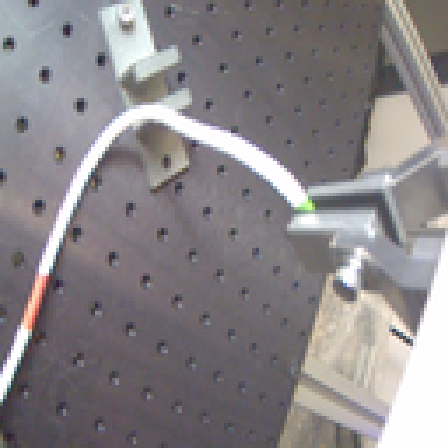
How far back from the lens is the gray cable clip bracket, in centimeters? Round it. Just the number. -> 19
